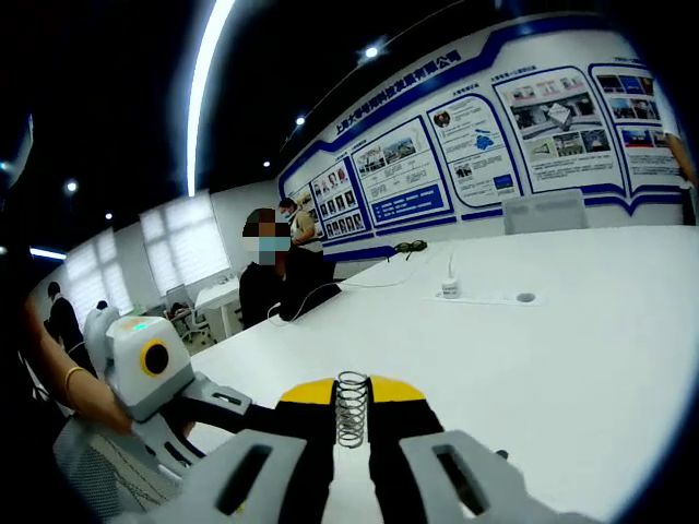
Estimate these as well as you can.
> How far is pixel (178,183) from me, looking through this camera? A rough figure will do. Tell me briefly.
The camera is 3.3 meters from pixel (178,183).
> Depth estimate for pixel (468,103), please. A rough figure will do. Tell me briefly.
I'd estimate 1.5 meters.
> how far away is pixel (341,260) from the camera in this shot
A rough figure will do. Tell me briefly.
I'd say 4.0 meters.
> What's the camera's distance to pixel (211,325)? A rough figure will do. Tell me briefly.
Estimated at 2.4 meters.
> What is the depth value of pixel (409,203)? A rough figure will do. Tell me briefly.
Approximately 2.5 meters.
